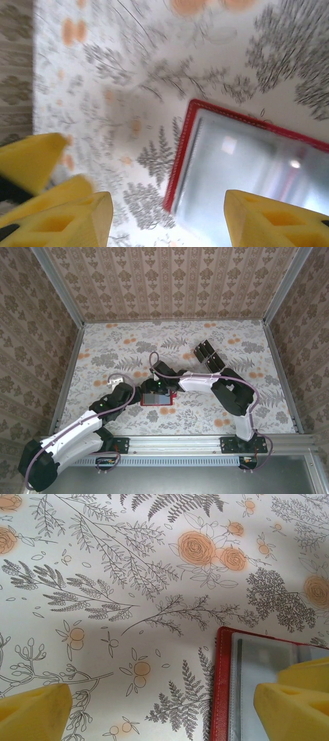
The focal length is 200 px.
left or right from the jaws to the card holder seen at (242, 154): Right.
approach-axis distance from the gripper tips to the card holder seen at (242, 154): 4.6 cm.
